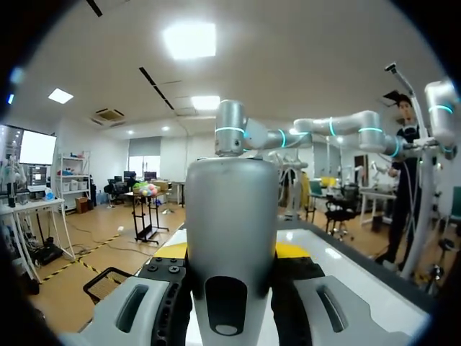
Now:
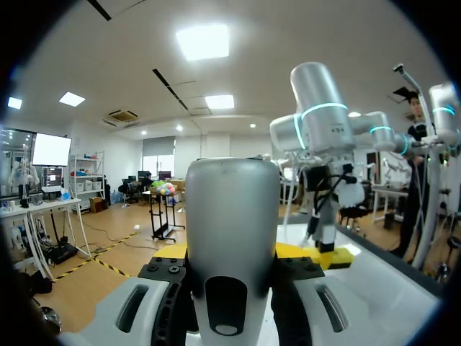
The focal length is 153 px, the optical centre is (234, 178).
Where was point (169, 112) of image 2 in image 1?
[155, 112]
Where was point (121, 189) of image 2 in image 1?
[106, 190]
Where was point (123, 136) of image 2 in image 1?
[109, 135]
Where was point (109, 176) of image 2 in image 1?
[94, 176]
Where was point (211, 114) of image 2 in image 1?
[197, 115]
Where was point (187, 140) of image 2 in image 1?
[173, 141]
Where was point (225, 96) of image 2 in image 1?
[211, 96]
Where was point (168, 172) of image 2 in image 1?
[154, 173]
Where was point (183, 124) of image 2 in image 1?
[169, 124]
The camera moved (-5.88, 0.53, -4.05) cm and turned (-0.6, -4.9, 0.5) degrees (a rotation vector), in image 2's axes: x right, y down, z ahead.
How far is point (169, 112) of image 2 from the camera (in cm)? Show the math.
Match in image 1: (155, 112)
Lens distortion: too large to triangulate
Estimated depth ≈ 350.5 cm
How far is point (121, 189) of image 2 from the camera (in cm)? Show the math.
Match in image 1: (106, 190)
Lens distortion: too large to triangulate
Estimated depth ≈ 379.4 cm
